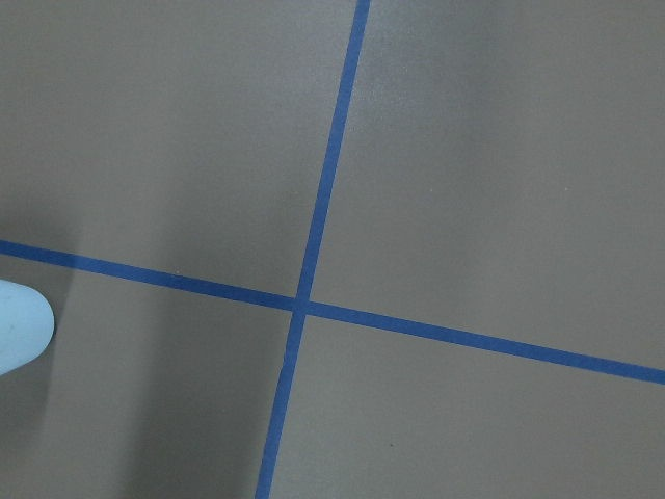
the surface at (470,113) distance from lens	36 cm
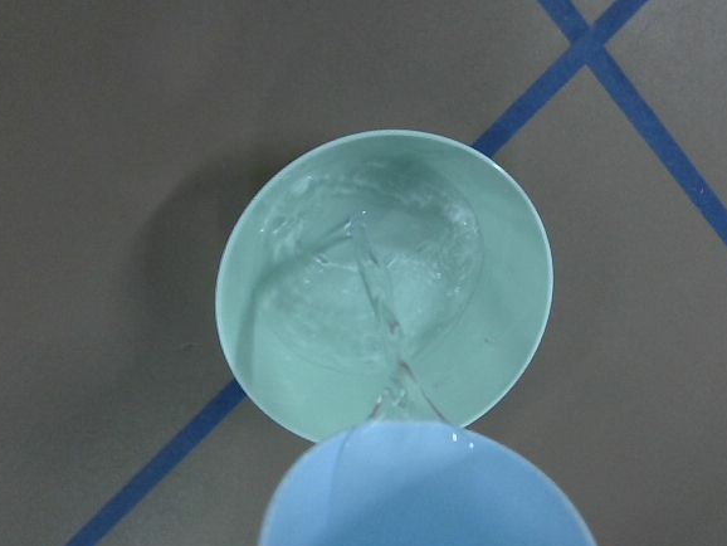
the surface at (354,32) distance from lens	22 cm
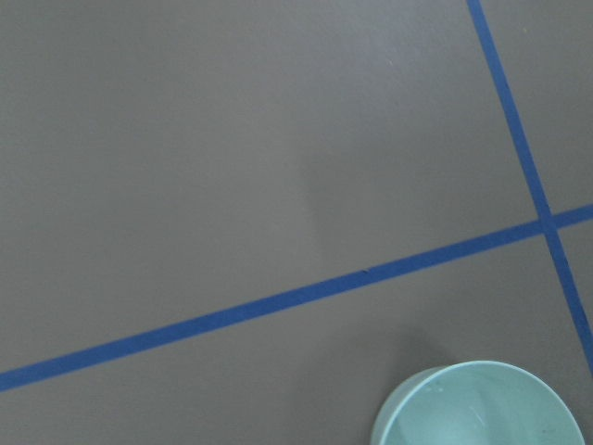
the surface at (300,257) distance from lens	29 cm
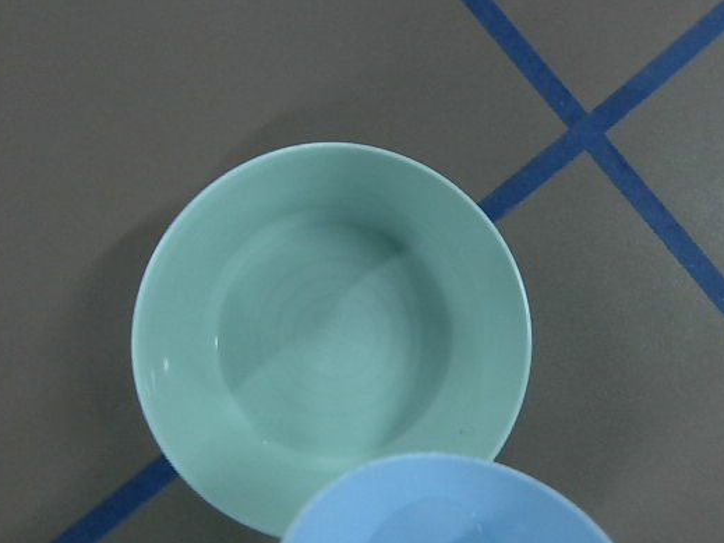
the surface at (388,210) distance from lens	23 cm
